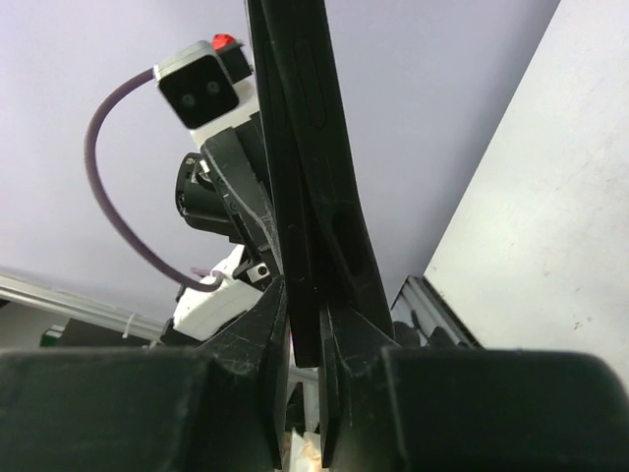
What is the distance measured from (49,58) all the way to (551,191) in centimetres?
83.5

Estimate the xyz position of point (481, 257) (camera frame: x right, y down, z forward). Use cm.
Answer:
(27.7, 3.7, 63.3)

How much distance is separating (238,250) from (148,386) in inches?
16.00

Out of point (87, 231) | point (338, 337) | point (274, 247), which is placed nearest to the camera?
point (338, 337)

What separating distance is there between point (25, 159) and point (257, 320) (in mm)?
829

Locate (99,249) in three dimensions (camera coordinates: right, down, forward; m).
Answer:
(-0.433, 0.030, 0.783)

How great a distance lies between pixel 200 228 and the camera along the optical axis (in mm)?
363

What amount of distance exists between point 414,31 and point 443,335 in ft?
1.78

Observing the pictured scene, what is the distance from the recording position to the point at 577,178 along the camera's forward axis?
0.49 metres

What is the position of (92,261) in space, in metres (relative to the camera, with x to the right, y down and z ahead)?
(-0.452, 0.054, 0.790)

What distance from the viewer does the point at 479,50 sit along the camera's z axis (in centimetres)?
72.0

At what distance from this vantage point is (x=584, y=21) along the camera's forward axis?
58.1 cm

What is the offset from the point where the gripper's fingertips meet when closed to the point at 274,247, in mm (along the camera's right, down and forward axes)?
(-17, -12, 53)

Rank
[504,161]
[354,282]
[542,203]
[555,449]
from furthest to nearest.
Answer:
[504,161] > [542,203] > [354,282] > [555,449]

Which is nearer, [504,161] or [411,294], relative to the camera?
[504,161]

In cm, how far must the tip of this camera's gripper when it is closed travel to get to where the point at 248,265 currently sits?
24.3

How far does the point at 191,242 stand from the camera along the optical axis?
0.79m

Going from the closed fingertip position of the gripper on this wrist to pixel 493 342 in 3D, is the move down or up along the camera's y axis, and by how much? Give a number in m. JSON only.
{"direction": "down", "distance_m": 0.133}

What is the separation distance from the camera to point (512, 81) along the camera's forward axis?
0.74 meters

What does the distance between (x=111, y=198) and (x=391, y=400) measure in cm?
82.6

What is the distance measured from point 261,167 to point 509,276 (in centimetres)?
46.5

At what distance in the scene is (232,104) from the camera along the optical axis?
0.26m

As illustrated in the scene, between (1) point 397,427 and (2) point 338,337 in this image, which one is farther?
(2) point 338,337

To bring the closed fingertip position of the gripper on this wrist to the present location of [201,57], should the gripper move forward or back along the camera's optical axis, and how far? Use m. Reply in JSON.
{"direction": "forward", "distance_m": 0.085}

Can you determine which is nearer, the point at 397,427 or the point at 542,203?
the point at 397,427

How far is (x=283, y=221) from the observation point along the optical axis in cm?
10.3

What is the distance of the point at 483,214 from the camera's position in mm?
670
